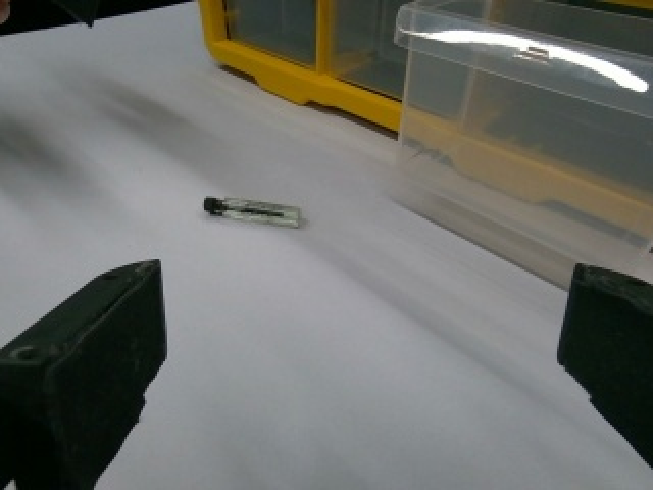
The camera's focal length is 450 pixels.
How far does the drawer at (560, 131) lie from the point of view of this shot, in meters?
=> Roughly 0.170 m from the viewpoint.
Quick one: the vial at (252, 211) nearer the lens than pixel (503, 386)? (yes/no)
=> No
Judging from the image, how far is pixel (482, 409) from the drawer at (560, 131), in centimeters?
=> Approximately 10.8 cm.
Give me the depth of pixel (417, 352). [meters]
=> About 0.176 m from the camera.
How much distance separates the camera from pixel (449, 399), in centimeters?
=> Depth: 16.1 cm.
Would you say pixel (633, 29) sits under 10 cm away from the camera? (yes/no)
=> No
